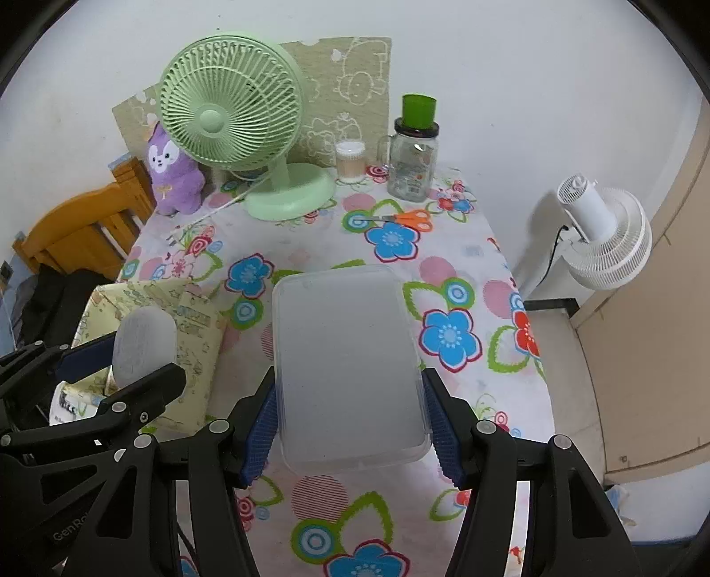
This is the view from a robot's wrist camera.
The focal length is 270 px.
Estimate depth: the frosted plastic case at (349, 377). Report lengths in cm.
9.9
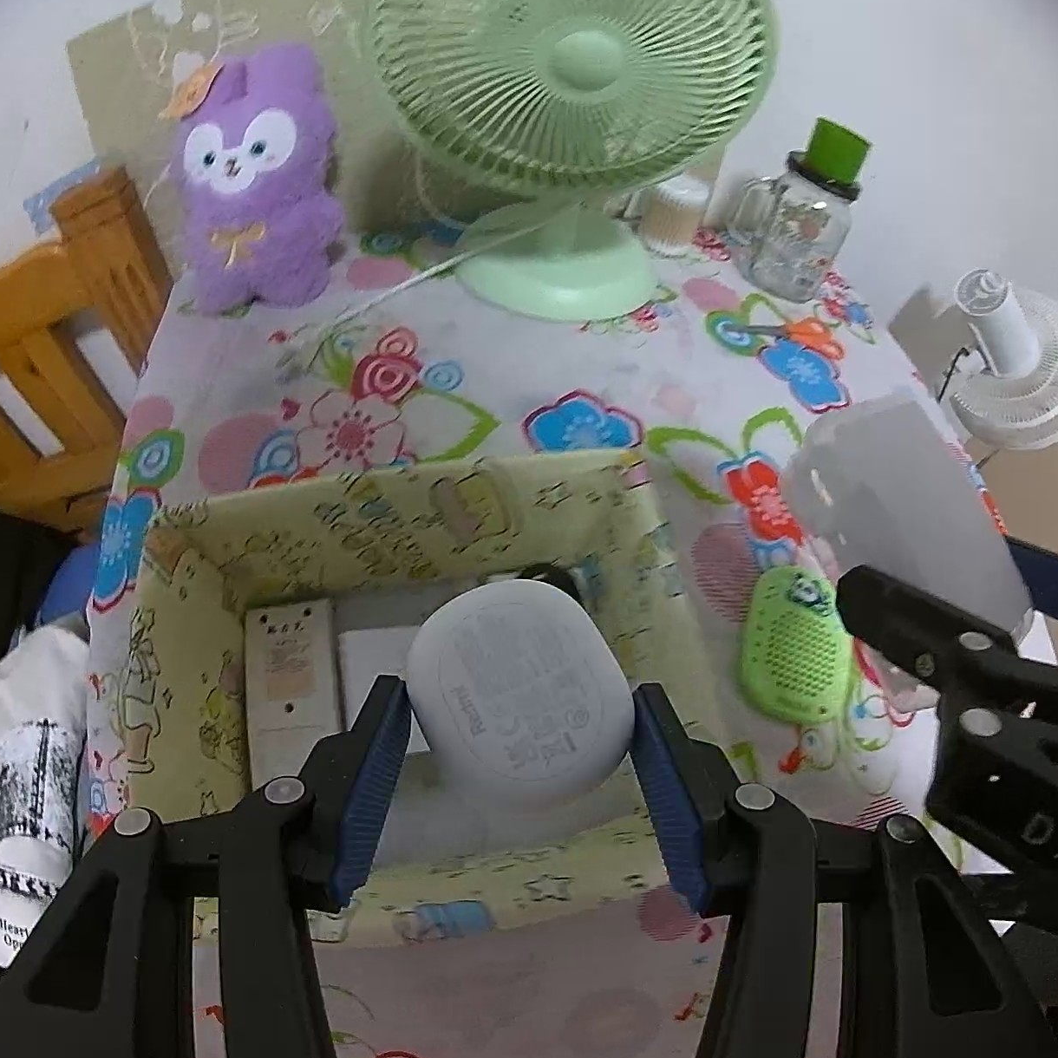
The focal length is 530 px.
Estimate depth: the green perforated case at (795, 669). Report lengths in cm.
25.7
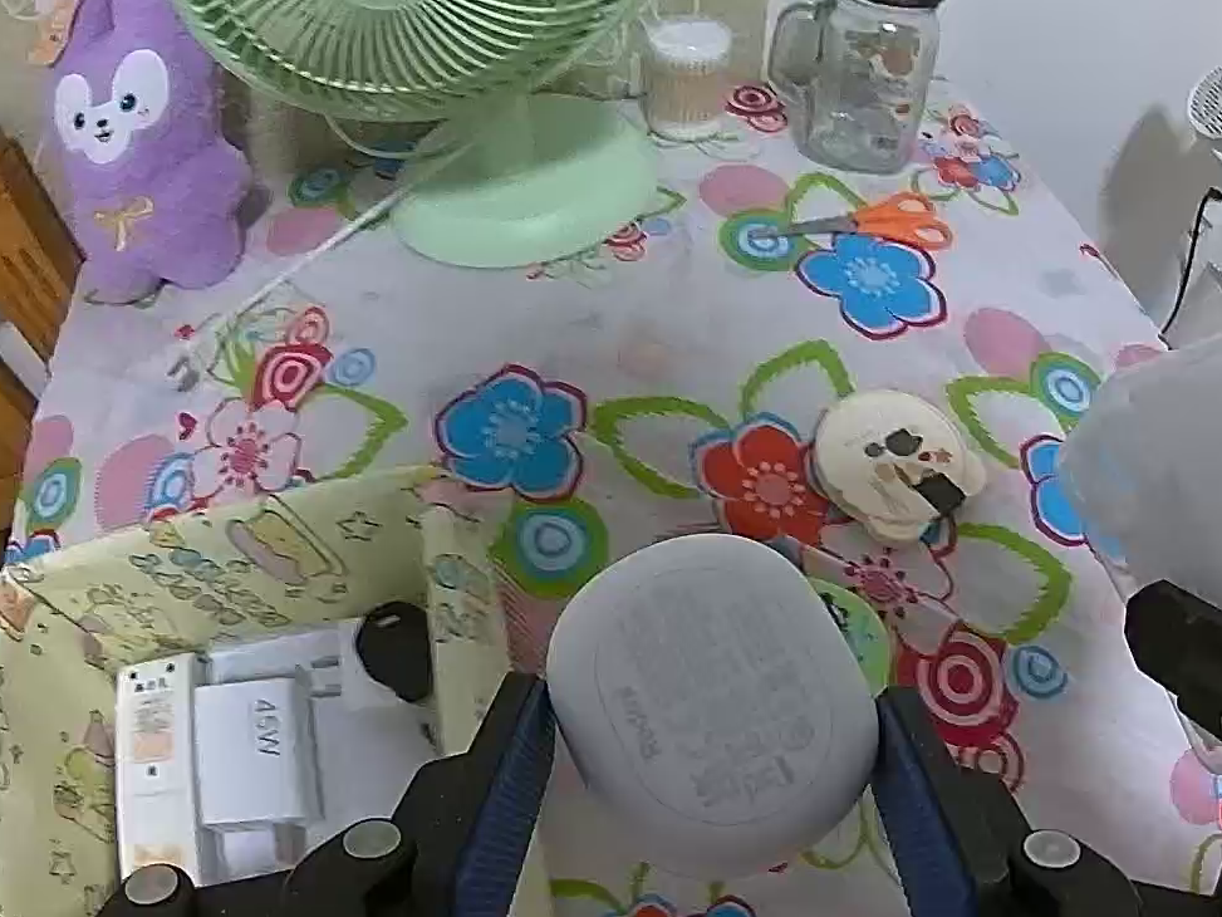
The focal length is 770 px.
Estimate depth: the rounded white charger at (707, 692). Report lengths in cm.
10.5
